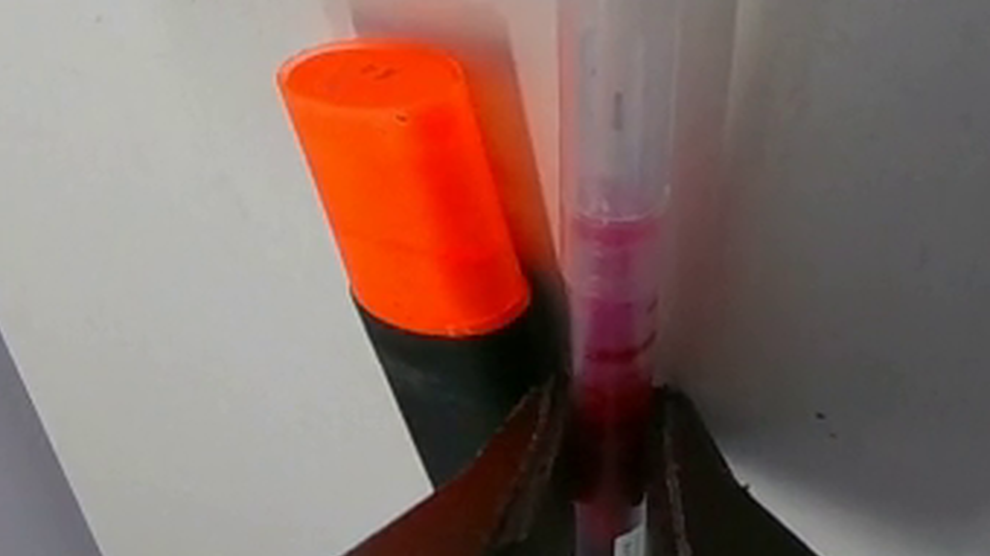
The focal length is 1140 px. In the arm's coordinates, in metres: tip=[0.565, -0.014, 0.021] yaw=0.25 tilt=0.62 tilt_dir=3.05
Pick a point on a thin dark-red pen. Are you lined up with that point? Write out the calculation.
Thin dark-red pen: at (612, 304)
Spot straight below the gripper: (638, 392)
Gap right in the picture ≈ 0.005 m (measured parallel to the ground, though from here the point appears left of the landing spot)
Gap up in the picture ≈ 0.025 m
Picture right, in the arm's axes = (cos(yaw), sin(yaw)) = (cos(0.25), sin(0.25)) = (0.969, 0.247)
Picture up, in the arm's axes = (-sin(yaw), cos(yaw)) = (-0.247, 0.969)
Move = gap right · picture right + gap up · picture up = 0.005 · (0.969, 0.247) + 0.025 · (-0.247, 0.969) = (-0.001, 0.025) m
New position = tip + move = (0.565, -0.014) + (-0.001, 0.025) = (0.564, 0.011) m
Distance to move = √((-0.001)² + 0.025²) = 0.025 m
Lined up (within 0.02 m)? 0.025 ≥ 0.02, so no
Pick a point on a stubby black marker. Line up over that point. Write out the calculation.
Stubby black marker: at (420, 243)
Spot straight below the gripper: (638, 392)
Gap right in the picture ≈ -0.018 m
Gap up in the picture ≈ 0.028 m
Picture right, in the arm's axes = (cos(yaw), sin(yaw)) = (cos(0.25), sin(0.25)) = (0.969, 0.247)
Picture up, in the arm's axes = (-sin(yaw), cos(yaw)) = (-0.247, 0.969)
Move = gap right · picture right + gap up · picture up = -0.018 · (0.969, 0.247) + 0.028 · (-0.247, 0.969) = (-0.024, 0.023) m
New position = tip + move = (0.565, -0.014) + (-0.024, 0.023) = (0.541, 0.009) m
Distance to move = √((-0.024)² + 0.023²) = 0.033 m
Lined up already (within 0.02 m)? 0.033 ≥ 0.02, so no
